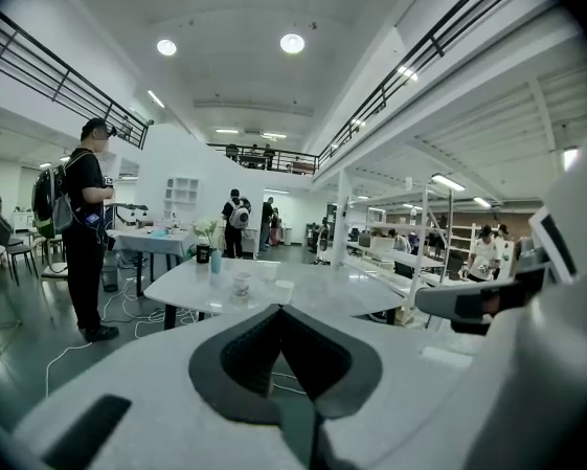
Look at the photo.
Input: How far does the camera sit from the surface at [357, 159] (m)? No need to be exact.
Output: 2.9
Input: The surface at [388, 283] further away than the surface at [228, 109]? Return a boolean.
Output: False
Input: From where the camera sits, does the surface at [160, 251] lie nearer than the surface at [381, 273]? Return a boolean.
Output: True
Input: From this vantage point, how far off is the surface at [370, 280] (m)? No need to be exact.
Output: 0.9
